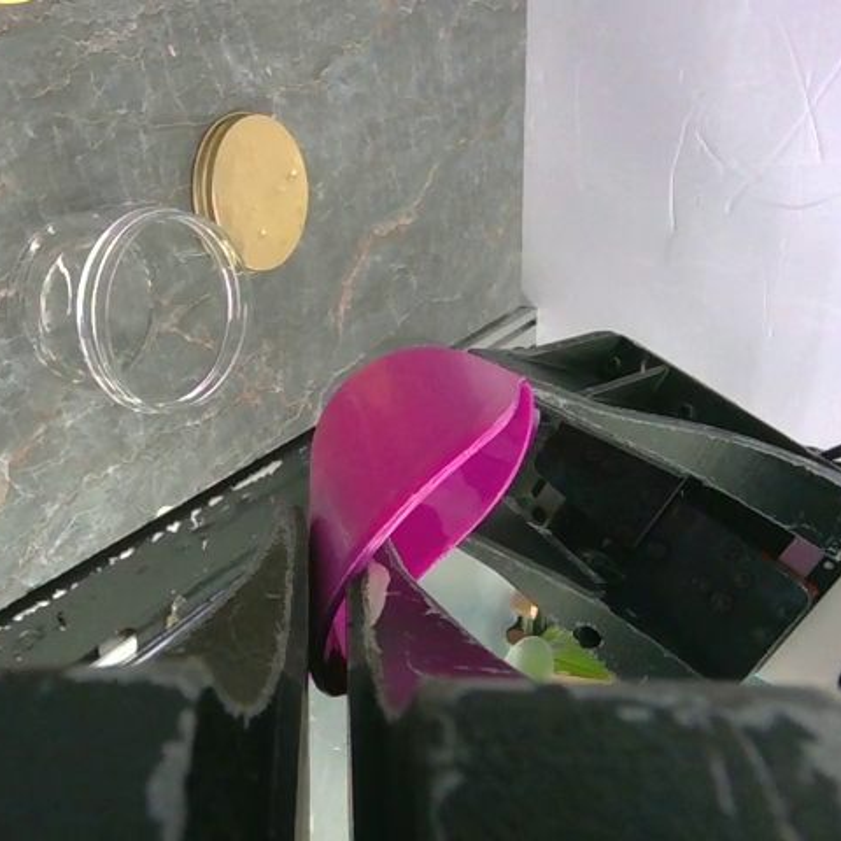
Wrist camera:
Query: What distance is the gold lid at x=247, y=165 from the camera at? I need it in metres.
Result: about 0.399 m
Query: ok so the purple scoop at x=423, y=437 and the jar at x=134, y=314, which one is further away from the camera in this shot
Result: the jar
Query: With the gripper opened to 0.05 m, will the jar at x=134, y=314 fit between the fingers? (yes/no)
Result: no
